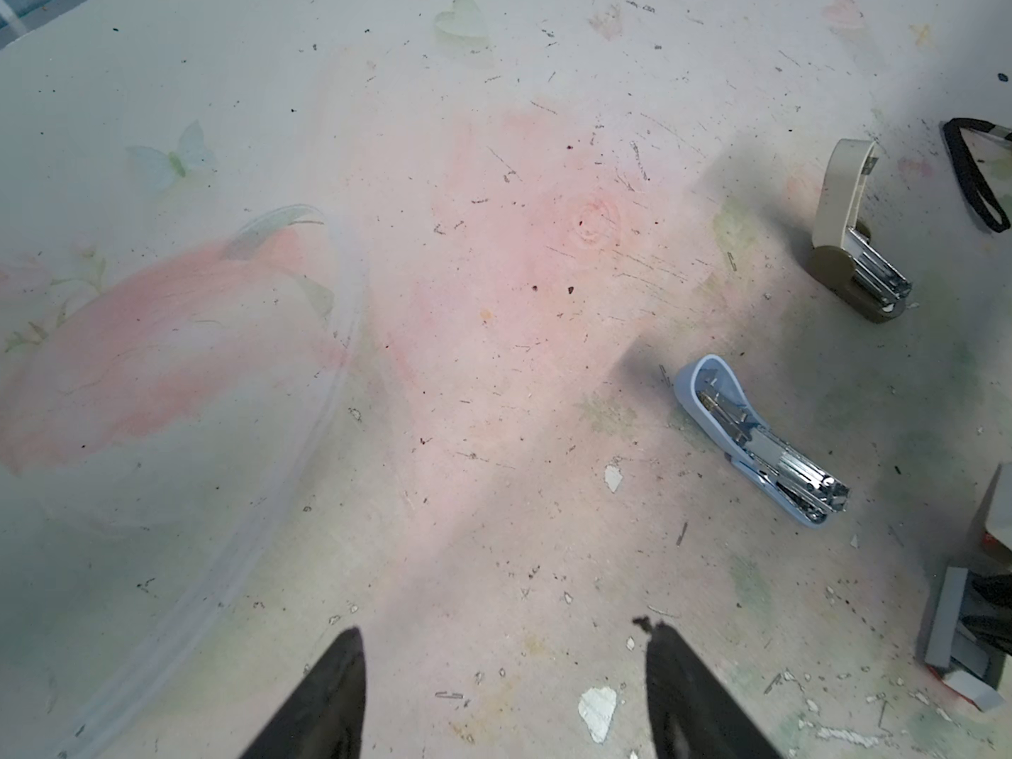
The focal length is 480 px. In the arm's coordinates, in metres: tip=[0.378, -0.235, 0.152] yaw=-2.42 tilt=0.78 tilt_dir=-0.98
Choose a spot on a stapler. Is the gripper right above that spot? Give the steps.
Stapler: at (844, 264)
Spot straight below the gripper: (459, 583)
Gap right in the image ~ 0.221 m
Gap up in the image ~ 0.161 m
Image right, in the arm's axes = (cos(yaw), sin(yaw)) = (cos(-2.42), sin(-2.42)) = (-0.751, -0.661)
Image up, in the arm's axes = (-sin(yaw), cos(yaw)) = (0.661, -0.751)
Move = gap right * image right + gap up * image up = 0.221 * (-0.751, -0.661) + 0.161 * (0.661, -0.751) = (-0.060, -0.267) m
Goal = tip + move = (0.378, -0.235) + (-0.060, -0.267) = (0.318, -0.502) m
Length of the move = sqrt((-0.060)**2 + (-0.267)**2) = 0.274 m
Lined up (within 0.02 m)? 0.274 >= 0.02, so no
